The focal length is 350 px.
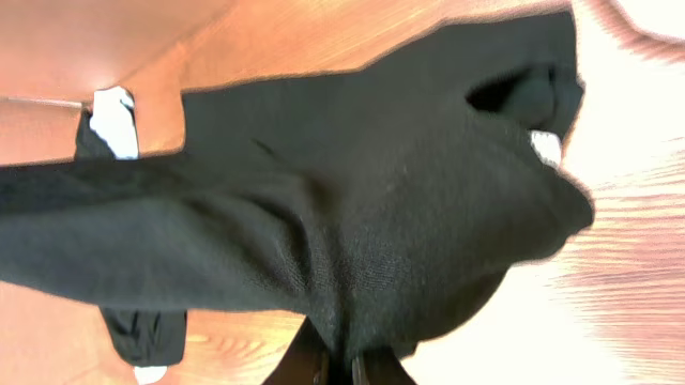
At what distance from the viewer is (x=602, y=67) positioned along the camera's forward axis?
29.8cm

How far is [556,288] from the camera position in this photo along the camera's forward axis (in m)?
0.322

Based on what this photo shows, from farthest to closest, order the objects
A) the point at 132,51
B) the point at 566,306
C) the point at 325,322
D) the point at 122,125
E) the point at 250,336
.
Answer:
the point at 122,125, the point at 132,51, the point at 250,336, the point at 566,306, the point at 325,322

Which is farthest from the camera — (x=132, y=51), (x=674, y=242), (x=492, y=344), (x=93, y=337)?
(x=93, y=337)

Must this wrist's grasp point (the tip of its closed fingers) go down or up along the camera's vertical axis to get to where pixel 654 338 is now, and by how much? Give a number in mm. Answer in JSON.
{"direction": "down", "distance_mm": 87}

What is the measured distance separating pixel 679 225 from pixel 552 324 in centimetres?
13.0

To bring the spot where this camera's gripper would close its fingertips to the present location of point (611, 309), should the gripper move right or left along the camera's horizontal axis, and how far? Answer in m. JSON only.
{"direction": "right", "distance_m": 0.237}

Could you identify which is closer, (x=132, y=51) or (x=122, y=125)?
(x=132, y=51)

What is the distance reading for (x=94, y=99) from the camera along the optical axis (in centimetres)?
80.4

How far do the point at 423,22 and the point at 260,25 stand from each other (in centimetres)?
26.0

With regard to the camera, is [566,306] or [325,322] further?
[566,306]

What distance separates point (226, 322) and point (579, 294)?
506mm

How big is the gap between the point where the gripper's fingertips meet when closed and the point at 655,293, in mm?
325

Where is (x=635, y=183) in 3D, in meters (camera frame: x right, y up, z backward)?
(0.248, 0.006, -0.288)

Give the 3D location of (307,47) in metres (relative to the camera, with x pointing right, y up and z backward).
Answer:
(-0.043, 0.196, -0.474)

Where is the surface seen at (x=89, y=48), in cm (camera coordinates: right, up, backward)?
(-43.5, 24.8, -59.8)

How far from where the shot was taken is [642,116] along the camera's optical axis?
0.934 ft

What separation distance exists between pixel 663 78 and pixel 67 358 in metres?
1.155

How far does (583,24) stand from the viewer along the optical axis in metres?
0.305

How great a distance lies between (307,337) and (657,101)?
1.159ft

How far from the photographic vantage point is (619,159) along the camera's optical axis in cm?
29.4

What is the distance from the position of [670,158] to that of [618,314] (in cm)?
13.7

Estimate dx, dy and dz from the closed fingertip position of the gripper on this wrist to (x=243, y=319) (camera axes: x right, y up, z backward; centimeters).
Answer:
(-15.5, -17.2, -46.4)

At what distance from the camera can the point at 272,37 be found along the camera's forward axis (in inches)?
20.08

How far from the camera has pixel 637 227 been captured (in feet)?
0.945

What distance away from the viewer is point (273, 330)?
1.714 feet

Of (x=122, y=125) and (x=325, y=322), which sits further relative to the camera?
(x=122, y=125)
